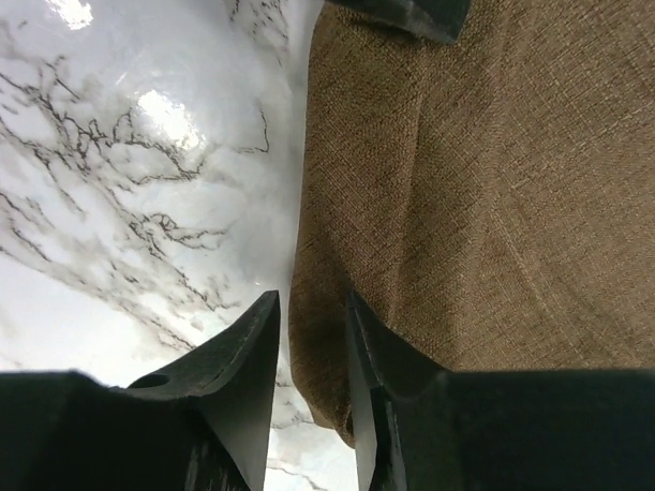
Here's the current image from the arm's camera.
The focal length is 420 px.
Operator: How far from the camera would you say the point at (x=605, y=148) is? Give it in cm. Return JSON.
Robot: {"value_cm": 14}
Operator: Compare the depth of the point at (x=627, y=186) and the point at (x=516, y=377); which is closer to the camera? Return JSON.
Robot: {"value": "point at (x=516, y=377)"}
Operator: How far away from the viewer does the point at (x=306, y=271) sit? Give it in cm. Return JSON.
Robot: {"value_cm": 16}
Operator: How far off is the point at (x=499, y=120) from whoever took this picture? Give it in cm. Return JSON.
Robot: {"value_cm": 13}
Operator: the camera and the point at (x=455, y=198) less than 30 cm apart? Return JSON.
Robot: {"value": true}
